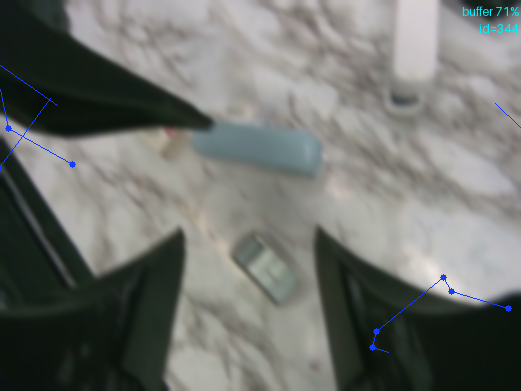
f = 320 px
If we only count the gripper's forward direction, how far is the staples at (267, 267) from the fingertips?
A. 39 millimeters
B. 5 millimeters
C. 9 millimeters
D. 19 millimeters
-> A
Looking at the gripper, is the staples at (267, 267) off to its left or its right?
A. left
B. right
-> B
